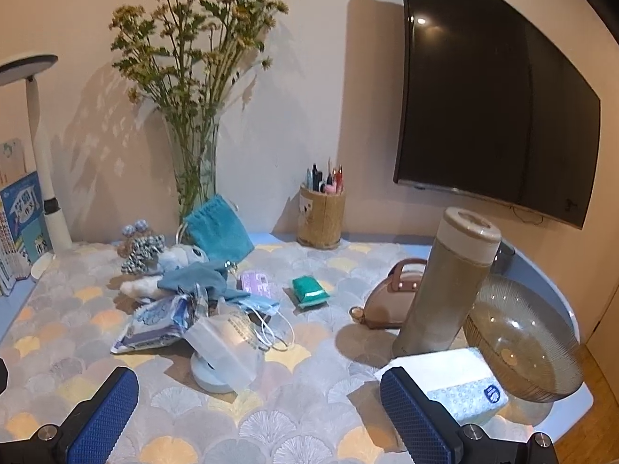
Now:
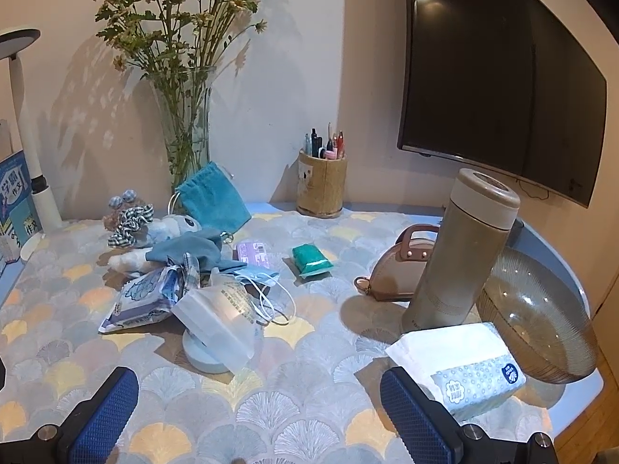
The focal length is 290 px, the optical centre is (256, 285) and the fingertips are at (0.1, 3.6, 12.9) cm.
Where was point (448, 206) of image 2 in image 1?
[435, 243]
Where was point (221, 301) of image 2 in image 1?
[228, 328]
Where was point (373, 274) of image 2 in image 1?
[366, 304]
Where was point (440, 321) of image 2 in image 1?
[426, 348]
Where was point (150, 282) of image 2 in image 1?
[161, 309]
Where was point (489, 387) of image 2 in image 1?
[470, 407]
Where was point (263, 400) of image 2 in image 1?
[264, 418]
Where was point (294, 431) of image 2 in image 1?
[291, 446]
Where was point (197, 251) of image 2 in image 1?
[205, 281]
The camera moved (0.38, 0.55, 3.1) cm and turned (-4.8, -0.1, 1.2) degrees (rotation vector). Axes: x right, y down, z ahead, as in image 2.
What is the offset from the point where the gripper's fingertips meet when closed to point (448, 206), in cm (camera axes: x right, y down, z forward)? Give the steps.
Same point in image 1: (435, 243)
Lens distortion: too large to triangulate
Depth by eye ~ 21.7 cm
Right of the camera ~ 17.7 cm
Down from the camera ~ -7.3 cm
From the fingertips = (right, down, depth) - fingertips = (17.7, -7.3, 21.7) - (0.1, 3.6, 12.9) = (17.6, -10.9, 8.8) cm
Is that point where the fingertips would close? no
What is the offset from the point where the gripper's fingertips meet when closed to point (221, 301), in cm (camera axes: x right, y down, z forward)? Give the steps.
Same point in image 1: (228, 328)
Lens distortion: small
With the camera's turn undone = (228, 328) rotated by (4.8, 0.1, -1.2) degrees = (229, 304)
Shift in x = 229 - 221 = 8 px, too small to triangulate
Depth by eye ~ 26.1 cm
Right of the camera = (x - centre x) * depth / focal length = (221 - 256) * 26.1 / 290 = -3.1 cm
Down from the camera = (y - centre y) * depth / focal length = (301 - 285) * 26.1 / 290 = 1.4 cm
From the fingertips = (right, down, depth) - fingertips = (-3.1, 1.4, 26.1) - (0.1, 3.6, 12.9) = (-3.2, -2.2, 13.2) cm
Is that point where the fingertips would close? no
